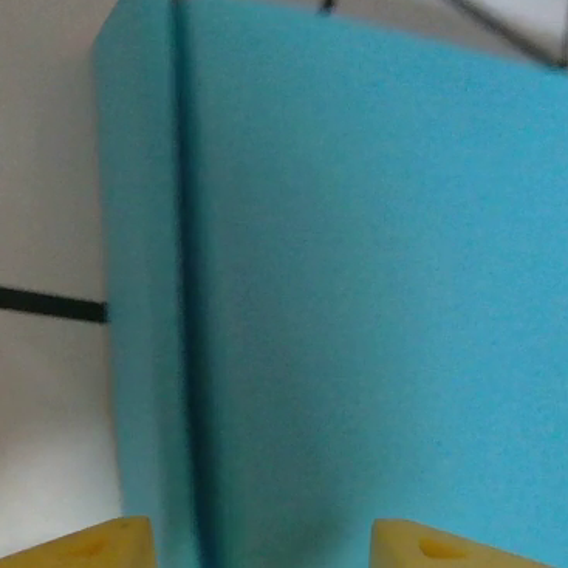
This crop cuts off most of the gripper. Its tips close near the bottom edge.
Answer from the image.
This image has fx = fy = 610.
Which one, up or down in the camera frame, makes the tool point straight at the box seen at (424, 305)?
up
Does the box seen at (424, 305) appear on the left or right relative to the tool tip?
right
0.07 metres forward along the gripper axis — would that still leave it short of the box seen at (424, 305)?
no
